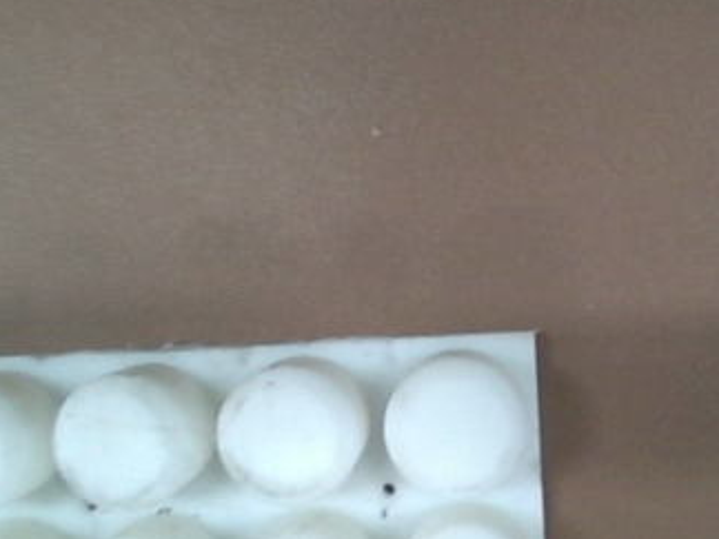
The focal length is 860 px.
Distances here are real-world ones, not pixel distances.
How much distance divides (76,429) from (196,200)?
0.052 meters

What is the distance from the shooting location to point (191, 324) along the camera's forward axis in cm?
18.6

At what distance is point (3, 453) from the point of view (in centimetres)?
17.0

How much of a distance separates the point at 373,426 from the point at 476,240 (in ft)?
0.142

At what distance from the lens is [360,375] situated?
17.4 cm

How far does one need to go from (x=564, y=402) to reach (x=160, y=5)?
0.383ft

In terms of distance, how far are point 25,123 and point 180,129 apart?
33mm

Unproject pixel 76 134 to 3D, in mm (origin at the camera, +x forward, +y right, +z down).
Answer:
(189, -58, -28)

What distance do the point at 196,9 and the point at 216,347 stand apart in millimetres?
69

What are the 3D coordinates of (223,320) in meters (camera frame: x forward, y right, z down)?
(0.185, -0.028, 0.011)

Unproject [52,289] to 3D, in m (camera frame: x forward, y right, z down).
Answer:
(0.191, -0.065, 0.005)

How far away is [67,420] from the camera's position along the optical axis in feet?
0.546

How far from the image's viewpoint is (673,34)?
6.63 inches

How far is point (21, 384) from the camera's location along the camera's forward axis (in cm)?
17.8

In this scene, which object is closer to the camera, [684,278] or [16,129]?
[684,278]

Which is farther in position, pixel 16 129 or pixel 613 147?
pixel 16 129

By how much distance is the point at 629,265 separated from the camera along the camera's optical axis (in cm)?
17.1

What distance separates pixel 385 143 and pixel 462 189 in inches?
0.73

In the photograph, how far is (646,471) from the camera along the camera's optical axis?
0.560ft

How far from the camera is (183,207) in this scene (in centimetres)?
18.6

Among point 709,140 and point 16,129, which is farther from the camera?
point 16,129
